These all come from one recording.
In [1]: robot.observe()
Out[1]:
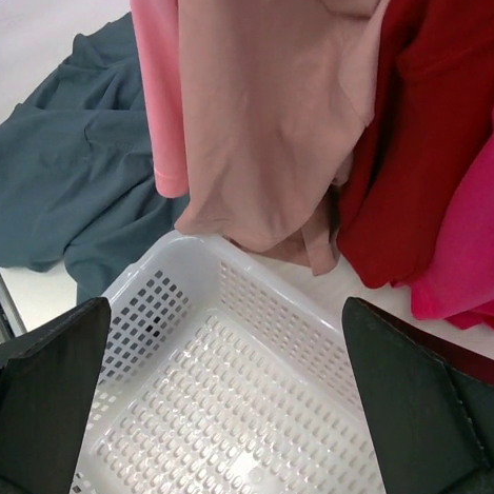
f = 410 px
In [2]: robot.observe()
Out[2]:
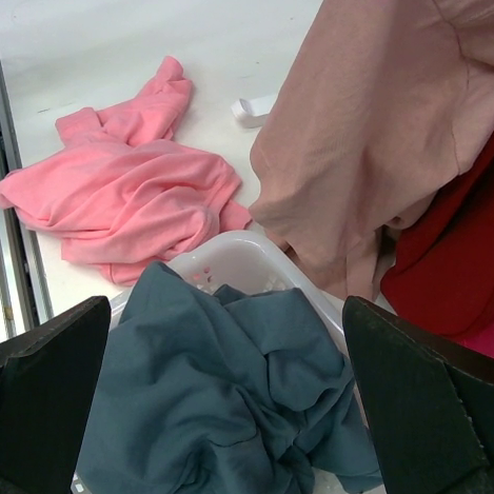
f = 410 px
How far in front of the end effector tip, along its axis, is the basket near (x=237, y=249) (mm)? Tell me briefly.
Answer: Looking down the gripper's axis, the fingertips are behind the basket near (x=237, y=249) by 142 mm.
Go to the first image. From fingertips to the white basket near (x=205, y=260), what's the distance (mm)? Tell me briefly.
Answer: The white basket near (x=205, y=260) sits 209 mm from the gripper's fingertips.
